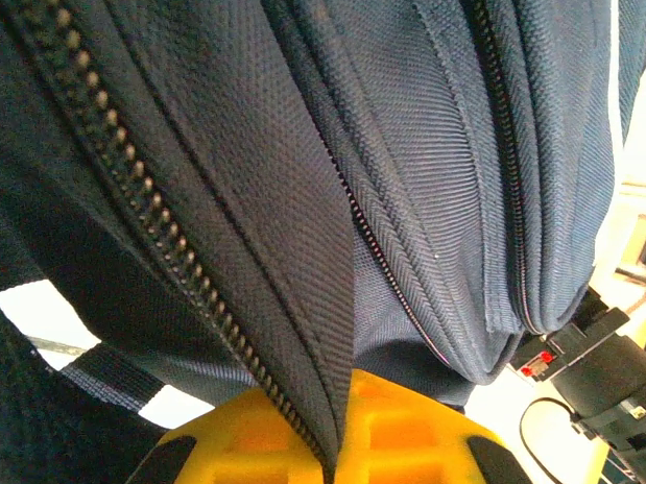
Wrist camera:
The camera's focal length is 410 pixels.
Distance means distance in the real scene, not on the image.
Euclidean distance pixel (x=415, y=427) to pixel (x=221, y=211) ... 2 inches
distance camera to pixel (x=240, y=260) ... 2 inches
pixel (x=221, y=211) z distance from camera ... 2 inches
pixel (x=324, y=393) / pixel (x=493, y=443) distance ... 1 inch
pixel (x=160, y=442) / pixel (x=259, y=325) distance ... 1 inch
